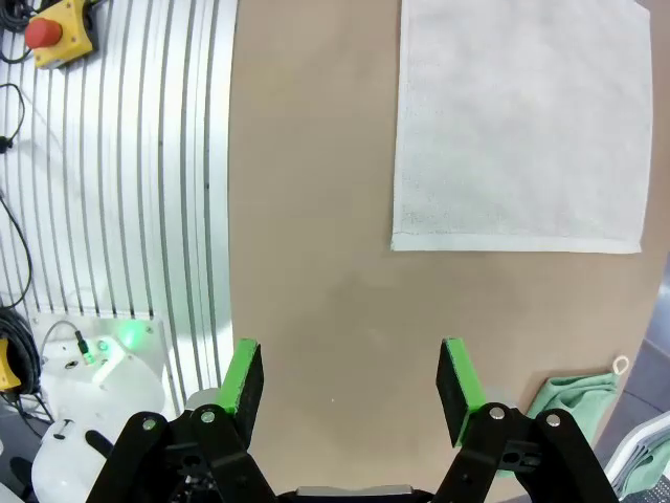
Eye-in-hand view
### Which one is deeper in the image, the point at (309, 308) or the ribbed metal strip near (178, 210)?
The ribbed metal strip near (178, 210) is more distant.

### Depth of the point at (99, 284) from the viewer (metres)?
The point at (99, 284) sits about 0.461 m away.

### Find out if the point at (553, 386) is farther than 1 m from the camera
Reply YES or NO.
NO

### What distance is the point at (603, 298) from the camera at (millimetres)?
It's 403 mm away.

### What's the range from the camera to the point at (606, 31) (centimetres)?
Depth: 30.2 cm.

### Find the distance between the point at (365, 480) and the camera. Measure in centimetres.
44.0 cm, roughly.

